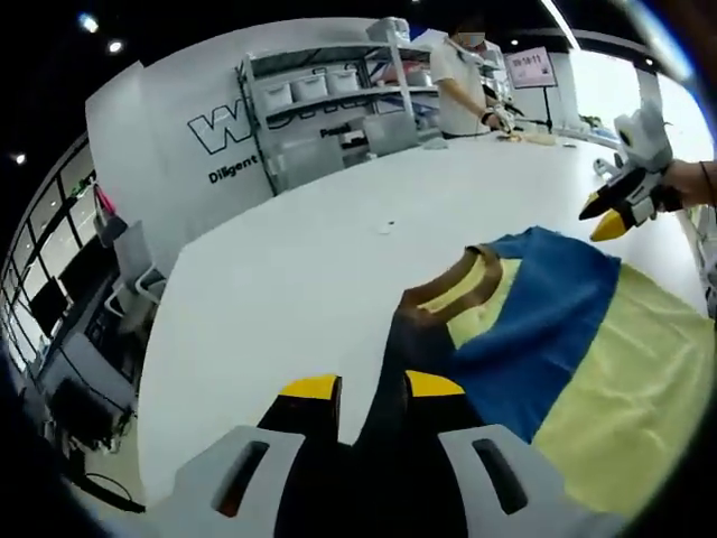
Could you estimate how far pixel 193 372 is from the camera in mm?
207

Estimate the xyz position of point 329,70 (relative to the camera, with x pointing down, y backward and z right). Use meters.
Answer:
(-2.300, -2.028, -0.402)

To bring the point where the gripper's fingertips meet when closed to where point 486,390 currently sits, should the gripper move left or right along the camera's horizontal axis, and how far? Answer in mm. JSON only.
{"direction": "right", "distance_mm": 82}

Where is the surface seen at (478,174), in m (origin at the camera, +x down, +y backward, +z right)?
(-0.242, -0.528, 0.294)

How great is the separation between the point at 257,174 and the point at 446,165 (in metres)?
2.089

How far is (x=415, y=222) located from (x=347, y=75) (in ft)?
7.042

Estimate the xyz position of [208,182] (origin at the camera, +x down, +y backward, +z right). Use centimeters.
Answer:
(-84.6, -185.8, -152.5)

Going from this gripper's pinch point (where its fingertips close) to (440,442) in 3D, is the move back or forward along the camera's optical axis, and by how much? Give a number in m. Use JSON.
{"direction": "back", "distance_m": 0.071}

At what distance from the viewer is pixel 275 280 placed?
1.078ft

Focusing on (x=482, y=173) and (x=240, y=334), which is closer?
(x=240, y=334)

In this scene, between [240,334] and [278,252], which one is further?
[278,252]

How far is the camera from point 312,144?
165.4 cm

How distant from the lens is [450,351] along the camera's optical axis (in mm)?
164

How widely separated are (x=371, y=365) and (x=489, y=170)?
1.964ft

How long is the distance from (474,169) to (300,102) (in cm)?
167.6

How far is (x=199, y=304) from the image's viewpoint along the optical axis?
12.85 inches

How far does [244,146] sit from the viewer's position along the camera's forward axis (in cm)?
193.5

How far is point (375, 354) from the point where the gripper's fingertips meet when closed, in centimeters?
7.2

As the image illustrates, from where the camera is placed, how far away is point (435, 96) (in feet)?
9.060

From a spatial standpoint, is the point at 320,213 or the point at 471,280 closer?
the point at 471,280

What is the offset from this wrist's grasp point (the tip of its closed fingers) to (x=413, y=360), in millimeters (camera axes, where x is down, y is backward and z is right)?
(17, -39, 39)

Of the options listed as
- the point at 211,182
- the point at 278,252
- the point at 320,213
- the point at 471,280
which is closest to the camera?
the point at 471,280

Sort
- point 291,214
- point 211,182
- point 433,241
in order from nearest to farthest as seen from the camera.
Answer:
point 433,241 < point 291,214 < point 211,182

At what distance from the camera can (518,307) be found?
18.2cm

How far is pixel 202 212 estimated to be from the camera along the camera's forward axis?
190.4cm

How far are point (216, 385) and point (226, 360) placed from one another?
0.033 m

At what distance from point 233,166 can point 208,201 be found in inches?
16.62
